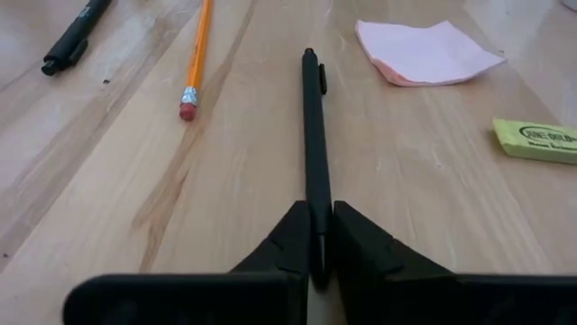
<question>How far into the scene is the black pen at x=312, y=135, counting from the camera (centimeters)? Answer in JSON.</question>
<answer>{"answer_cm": 13}</answer>
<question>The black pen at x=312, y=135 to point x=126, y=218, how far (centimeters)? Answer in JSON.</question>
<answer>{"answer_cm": 8}</answer>
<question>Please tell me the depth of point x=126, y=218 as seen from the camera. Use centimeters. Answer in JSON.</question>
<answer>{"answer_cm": 11}</answer>
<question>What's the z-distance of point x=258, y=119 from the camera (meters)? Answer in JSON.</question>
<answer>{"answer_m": 0.15}</answer>
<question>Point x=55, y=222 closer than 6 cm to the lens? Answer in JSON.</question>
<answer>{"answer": false}</answer>
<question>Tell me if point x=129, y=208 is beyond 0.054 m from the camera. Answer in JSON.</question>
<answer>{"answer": true}</answer>
